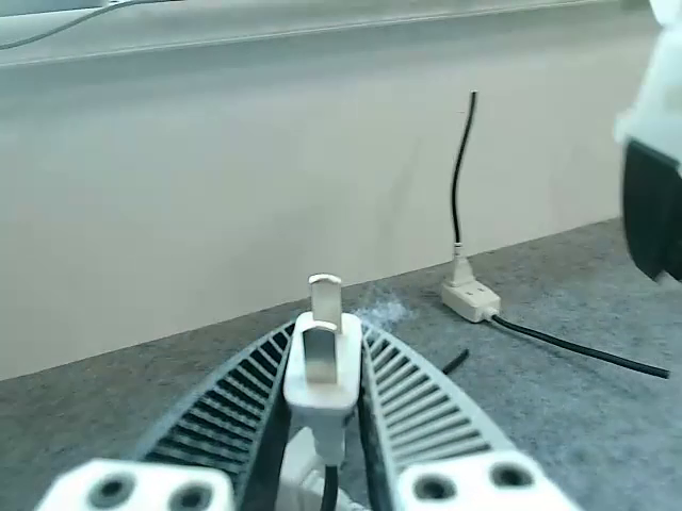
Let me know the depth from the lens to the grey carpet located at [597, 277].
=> Roughly 18.6 in
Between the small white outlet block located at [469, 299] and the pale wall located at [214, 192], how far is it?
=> Roughly 9.7 in
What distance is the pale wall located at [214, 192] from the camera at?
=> Roughly 17.0 in
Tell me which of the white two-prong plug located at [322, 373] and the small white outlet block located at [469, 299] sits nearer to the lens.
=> The white two-prong plug
